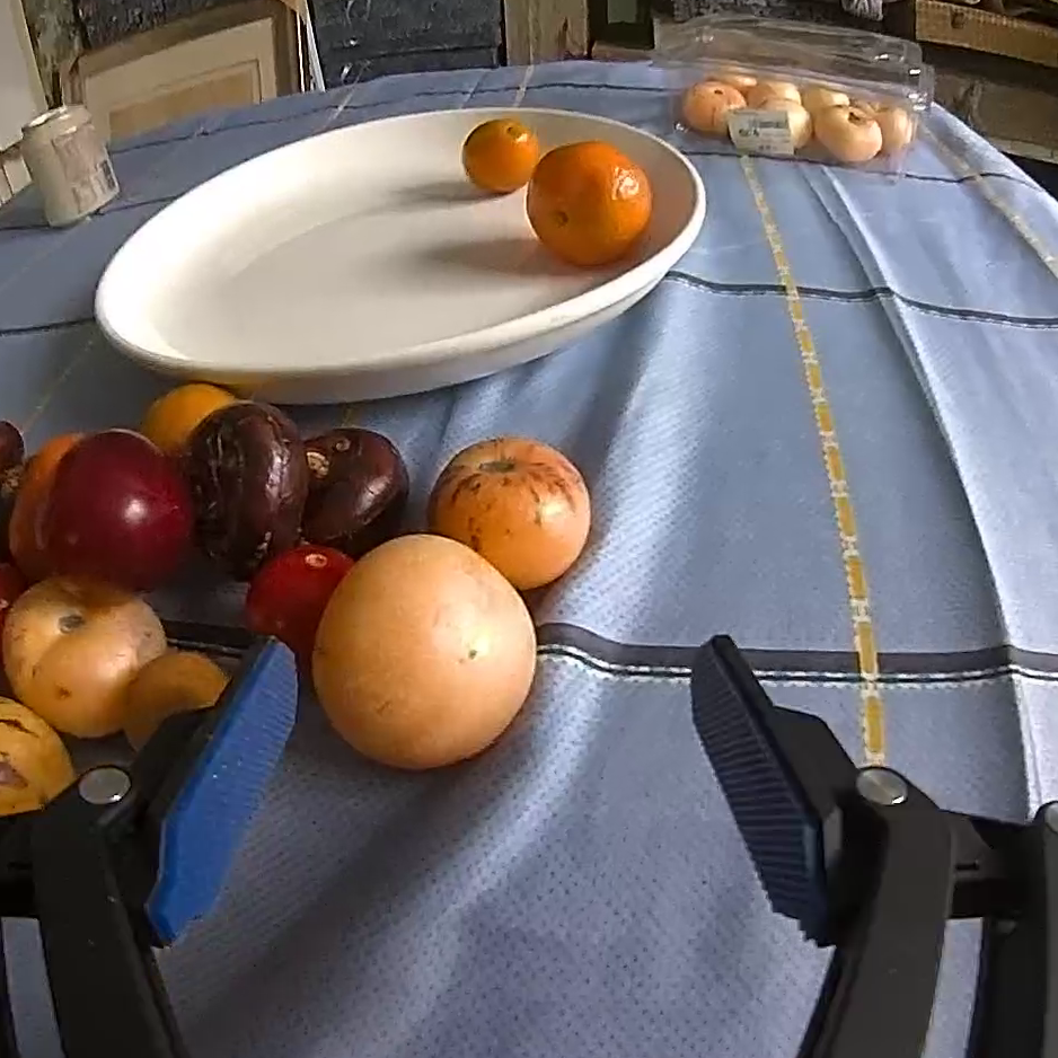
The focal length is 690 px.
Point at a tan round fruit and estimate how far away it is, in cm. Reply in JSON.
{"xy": [423, 644], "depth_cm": 12.6}
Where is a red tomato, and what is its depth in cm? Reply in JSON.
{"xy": [285, 598], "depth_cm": 14.6}
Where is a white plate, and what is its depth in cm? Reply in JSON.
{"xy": [342, 267], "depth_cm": 29.3}
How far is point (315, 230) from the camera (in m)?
0.33
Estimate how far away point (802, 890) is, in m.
0.06
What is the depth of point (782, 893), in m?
0.07
